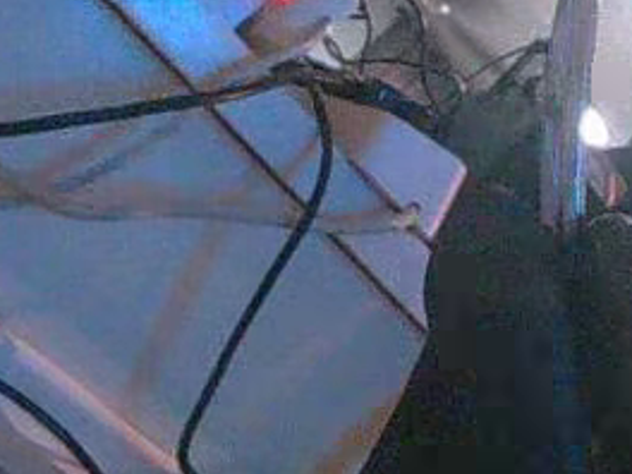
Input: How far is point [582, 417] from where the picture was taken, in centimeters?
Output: 6.7 centimeters.
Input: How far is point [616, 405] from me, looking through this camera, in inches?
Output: 2.7 inches.
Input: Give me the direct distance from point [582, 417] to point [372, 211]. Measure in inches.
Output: 20.2 inches.
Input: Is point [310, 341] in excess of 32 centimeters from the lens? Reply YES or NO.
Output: YES.
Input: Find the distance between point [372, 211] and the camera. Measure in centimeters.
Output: 58.0 centimeters.
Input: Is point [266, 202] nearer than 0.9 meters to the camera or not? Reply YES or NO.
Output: YES.
